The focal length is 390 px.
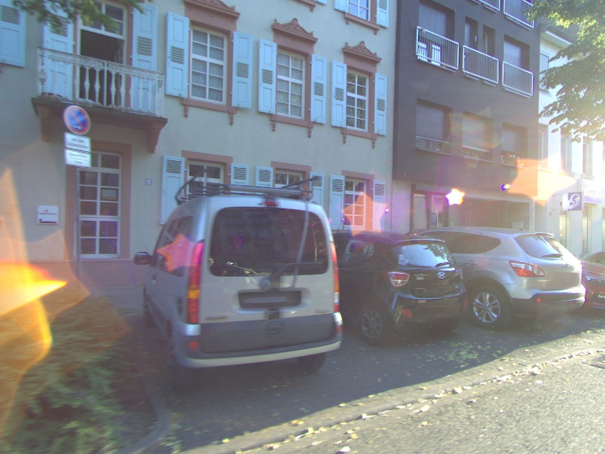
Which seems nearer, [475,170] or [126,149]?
[126,149]

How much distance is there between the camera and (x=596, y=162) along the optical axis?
2129cm

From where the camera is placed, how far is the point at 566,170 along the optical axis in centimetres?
1955

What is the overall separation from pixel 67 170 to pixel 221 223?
6786 millimetres

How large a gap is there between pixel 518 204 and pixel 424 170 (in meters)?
6.91

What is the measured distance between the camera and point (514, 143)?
1728cm

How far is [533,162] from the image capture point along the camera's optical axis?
57.7ft

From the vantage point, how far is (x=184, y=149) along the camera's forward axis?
9.63 metres

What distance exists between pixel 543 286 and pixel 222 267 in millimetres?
5019

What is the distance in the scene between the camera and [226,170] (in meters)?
10.2

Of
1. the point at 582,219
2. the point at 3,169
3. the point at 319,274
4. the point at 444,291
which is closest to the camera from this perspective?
the point at 319,274

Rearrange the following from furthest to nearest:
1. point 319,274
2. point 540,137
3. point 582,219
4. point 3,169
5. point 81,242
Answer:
1. point 582,219
2. point 540,137
3. point 81,242
4. point 3,169
5. point 319,274

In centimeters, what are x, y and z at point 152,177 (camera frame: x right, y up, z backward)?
(-361, 114, -926)

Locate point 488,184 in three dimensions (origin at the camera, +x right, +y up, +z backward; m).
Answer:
(7.56, 1.67, -16.02)

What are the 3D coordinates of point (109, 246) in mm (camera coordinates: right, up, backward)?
(-4561, -447, -9111)

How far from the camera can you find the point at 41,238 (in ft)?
26.7

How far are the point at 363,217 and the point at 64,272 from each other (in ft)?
28.4

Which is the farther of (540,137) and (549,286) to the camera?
(540,137)

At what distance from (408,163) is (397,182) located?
746 millimetres

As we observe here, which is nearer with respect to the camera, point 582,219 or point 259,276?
point 259,276

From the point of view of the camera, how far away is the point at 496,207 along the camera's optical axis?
62.0 feet

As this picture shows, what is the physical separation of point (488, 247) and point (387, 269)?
2.23 meters

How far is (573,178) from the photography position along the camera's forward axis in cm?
1994
